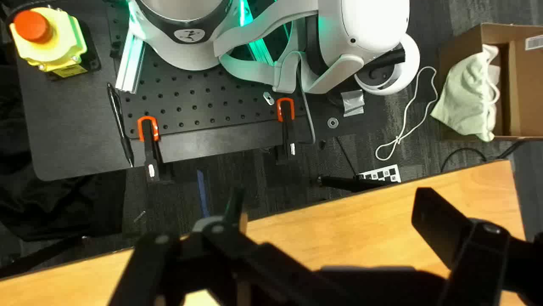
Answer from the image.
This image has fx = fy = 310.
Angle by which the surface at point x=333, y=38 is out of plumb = 6 degrees
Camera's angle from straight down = 9 degrees
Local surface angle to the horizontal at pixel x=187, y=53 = 85 degrees
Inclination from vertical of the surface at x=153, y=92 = 82 degrees
